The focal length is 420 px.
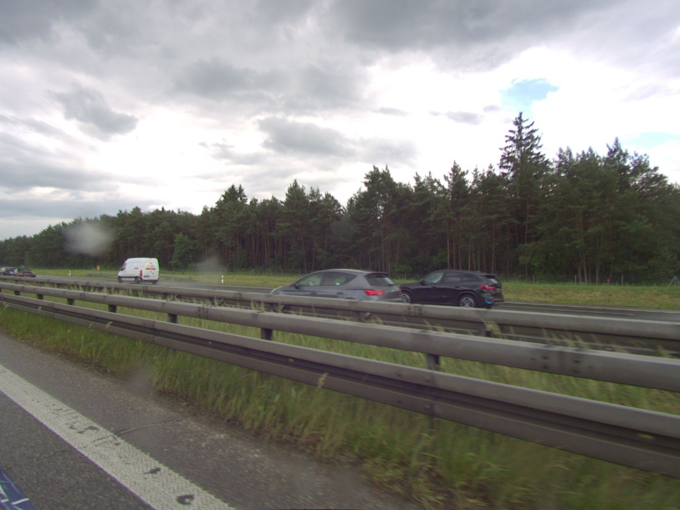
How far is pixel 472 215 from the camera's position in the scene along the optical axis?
48699 millimetres

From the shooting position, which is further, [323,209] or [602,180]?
[323,209]

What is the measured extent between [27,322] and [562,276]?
4539 centimetres

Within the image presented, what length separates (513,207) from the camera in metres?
51.2

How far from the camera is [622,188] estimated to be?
140 feet

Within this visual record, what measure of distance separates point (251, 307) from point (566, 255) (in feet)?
140

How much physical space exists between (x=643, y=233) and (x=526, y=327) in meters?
40.6

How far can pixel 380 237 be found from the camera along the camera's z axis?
2371 inches

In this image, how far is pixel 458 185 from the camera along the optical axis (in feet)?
164

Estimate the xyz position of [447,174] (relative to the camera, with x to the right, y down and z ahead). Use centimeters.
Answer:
(1291, -949, 5161)

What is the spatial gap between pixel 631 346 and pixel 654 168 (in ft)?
164

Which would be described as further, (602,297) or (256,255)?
(256,255)

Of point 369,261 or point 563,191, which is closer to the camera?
point 563,191

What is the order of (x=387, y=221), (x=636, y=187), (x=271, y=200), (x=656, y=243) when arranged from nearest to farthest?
(x=656, y=243), (x=636, y=187), (x=387, y=221), (x=271, y=200)

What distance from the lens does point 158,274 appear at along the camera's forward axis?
39886 mm

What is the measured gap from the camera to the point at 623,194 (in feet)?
129

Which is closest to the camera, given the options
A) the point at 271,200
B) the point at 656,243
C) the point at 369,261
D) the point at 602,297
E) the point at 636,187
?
the point at 602,297

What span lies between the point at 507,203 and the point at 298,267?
106 feet

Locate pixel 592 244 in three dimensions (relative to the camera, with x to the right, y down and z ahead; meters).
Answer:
(27.77, -1.14, 48.03)

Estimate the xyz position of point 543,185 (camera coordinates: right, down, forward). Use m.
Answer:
(23.53, -7.83, 50.29)

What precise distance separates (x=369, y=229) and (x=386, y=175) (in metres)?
7.32

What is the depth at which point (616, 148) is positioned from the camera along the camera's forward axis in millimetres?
45167

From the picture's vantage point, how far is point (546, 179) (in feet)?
166
